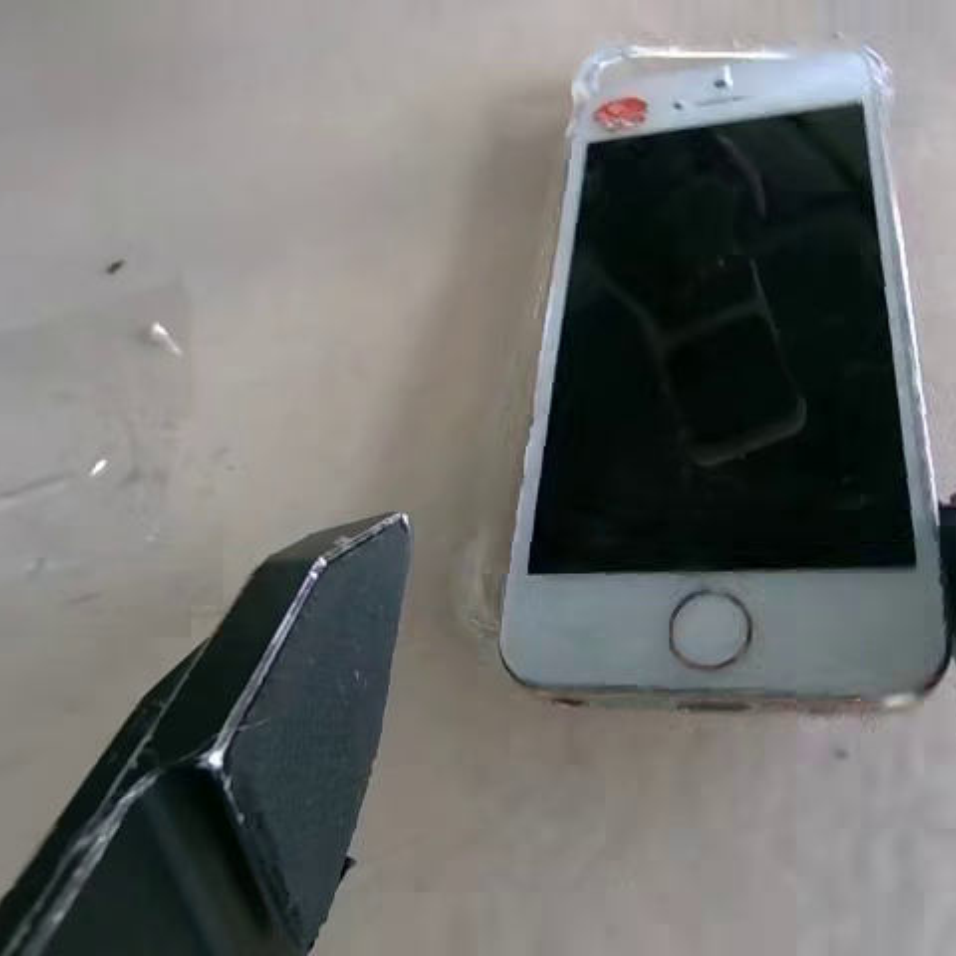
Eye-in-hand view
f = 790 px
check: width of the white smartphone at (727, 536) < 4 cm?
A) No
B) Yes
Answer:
A
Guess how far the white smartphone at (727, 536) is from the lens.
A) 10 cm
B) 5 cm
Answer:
A
